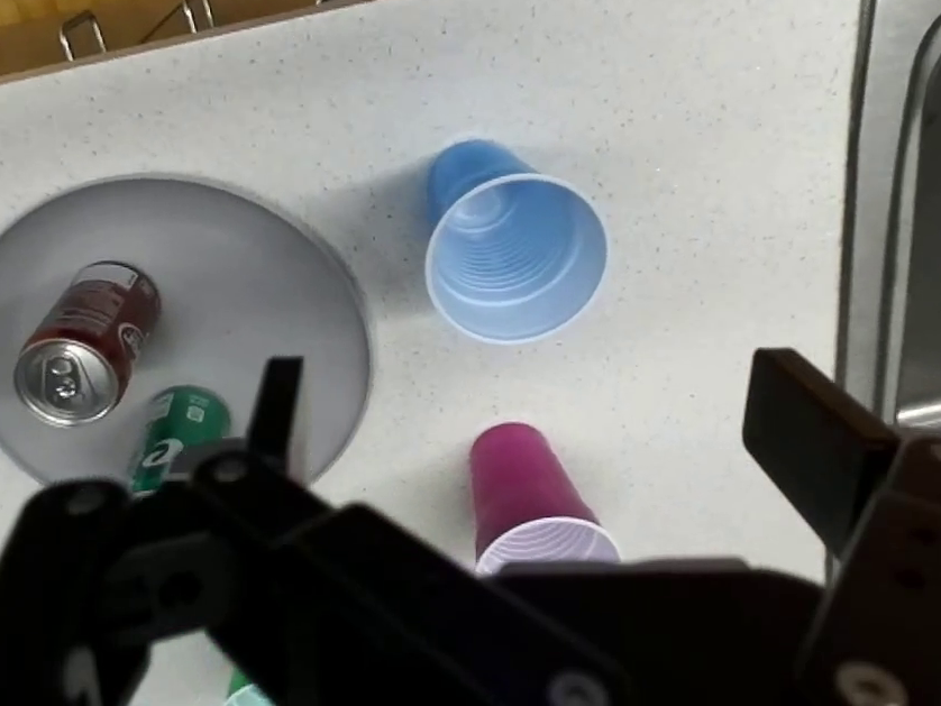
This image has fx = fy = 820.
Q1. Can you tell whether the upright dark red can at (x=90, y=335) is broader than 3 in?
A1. Nope.

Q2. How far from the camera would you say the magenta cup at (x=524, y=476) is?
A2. Its depth is about 52.2 cm.

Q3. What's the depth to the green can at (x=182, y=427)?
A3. Looks like 51.2 cm.

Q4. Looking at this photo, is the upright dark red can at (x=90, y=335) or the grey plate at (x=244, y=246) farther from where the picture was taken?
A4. The grey plate is more distant.

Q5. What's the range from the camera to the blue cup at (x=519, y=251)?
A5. Estimated at 47.5 cm.

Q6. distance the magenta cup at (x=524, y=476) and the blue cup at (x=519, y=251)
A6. About 14.9 cm apart.

